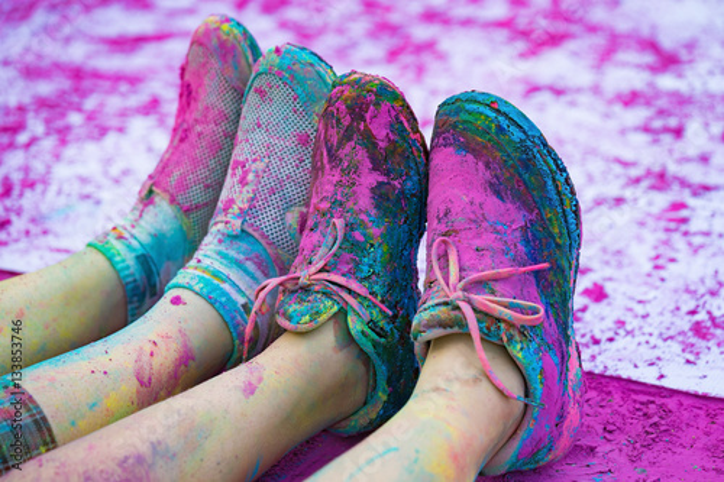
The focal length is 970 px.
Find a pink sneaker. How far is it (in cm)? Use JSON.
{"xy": [506, 264], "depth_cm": 63.1}
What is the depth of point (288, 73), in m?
0.775
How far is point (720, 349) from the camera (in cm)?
75.2
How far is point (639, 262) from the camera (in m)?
0.862
